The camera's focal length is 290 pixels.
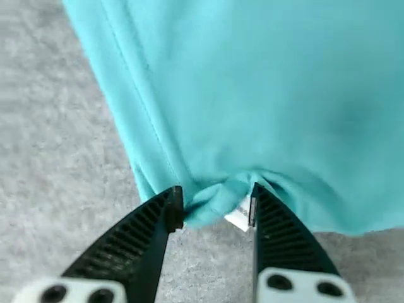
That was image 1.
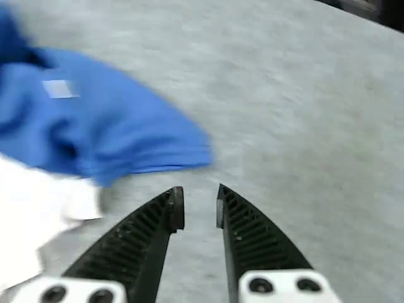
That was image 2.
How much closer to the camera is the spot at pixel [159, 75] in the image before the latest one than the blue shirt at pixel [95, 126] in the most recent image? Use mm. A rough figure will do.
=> 98 millimeters.
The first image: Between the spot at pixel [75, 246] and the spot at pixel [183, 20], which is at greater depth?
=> The spot at pixel [75, 246].
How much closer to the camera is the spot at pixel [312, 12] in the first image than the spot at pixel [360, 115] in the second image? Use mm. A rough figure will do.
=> 165 millimeters.
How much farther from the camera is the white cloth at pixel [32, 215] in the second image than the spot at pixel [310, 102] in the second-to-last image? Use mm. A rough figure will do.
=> 103 millimeters.
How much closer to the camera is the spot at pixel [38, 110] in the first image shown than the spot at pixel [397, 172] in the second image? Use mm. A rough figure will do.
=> 136 millimeters.
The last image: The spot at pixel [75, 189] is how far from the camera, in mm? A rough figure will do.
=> ~230 millimeters.
